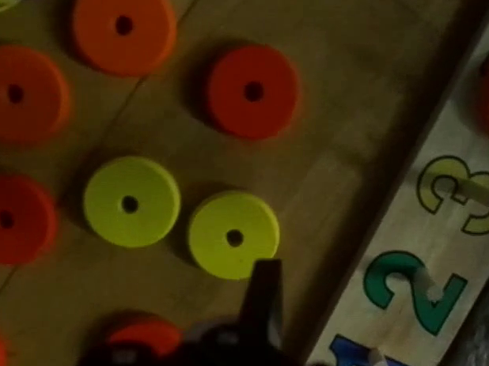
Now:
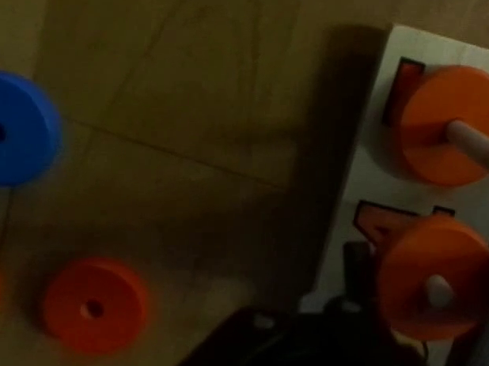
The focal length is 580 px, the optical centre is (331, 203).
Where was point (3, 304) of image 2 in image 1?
[165, 68]
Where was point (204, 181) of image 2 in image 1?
[384, 11]
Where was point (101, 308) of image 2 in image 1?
[261, 92]
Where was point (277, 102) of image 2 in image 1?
out of view
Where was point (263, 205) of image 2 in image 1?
[425, 50]
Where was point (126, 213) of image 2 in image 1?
[308, 18]
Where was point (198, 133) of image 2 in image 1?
out of view
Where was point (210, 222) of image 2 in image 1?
[375, 50]
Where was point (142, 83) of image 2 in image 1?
out of view
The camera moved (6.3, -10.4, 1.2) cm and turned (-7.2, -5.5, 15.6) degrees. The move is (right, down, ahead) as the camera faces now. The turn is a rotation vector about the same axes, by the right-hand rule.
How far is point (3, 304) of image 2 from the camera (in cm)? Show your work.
In image 1: (165, 68)
Lens distortion: small
Corrected for the turn = (165, 68) rotated by (7.2, 5.5, -15.6) degrees = (179, 37)
Shift in y = 37 − 304 = -267 px
Pixels from centre = 37 − 203 = -166 px
Depth = (focal length × move down − pixels from centre × move ahead) / shift = (580 × (-10.4) − (-166) × 1.2) / (-267) = (-6032 − (-199.2)) / (-267) = -5832.8 / (-267) = 21.8 cm
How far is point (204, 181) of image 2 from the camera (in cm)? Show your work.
In image 1: (384, 11)
Lens distortion: small
Corrected for the turn = (384, 11) rotated by (7.2, 5.5, -15.6) degrees = (377, -91)
Shift in y = -91 − 181 = -272 px
Pixels from centre = -91 − 203 = -294 px
Depth = (focal length × move down − pixels from centre × move ahead) / shift = (580 × (-10.4) − (-294) × 1.2) / (-272) = (-6032 − (-352.8)) / (-272) = -5679.2 / (-272) = 20.9 cm
